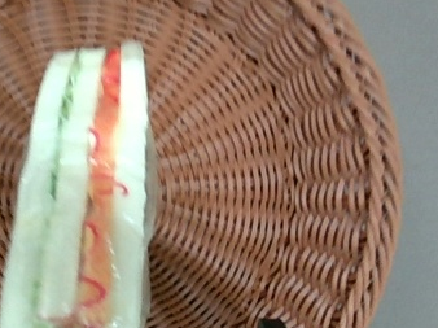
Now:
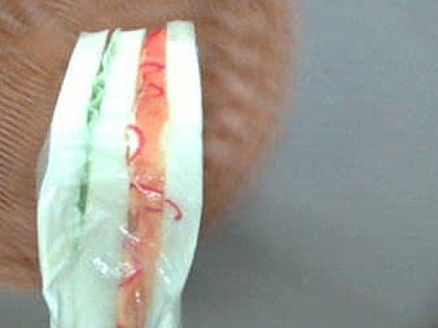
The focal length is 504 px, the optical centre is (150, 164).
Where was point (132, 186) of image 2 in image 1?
moved
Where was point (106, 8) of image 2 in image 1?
[171, 163]
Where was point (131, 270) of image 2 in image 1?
moved
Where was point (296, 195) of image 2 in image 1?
out of view
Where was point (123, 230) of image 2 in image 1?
moved
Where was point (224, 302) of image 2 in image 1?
out of view
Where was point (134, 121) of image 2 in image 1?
moved
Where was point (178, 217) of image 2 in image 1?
moved
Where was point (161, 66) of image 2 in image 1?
moved
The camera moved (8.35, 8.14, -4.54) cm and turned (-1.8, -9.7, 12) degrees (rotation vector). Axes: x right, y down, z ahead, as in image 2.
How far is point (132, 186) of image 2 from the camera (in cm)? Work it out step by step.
In image 1: it moved, so can't triangulate
Depth ≈ 15.3 cm
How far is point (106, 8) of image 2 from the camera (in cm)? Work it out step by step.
In image 1: (171, 163)
Lens distortion: small
Without the rotation = (171, 163) rotated by (1.8, 9.7, -12) degrees = (255, 134)
Disparity in x = 255 − 106 = 149 px
Pixels from centre = 255 − 150 = 105 px
Depth = (focal length × move right − pixels from centre × move ahead) / disparity = (504 × 8.35 − 105 × (-4.54)) / 149 = (4208.4 − (-476.7)) / 149 = 4685.1 / 149 = 31.4 cm
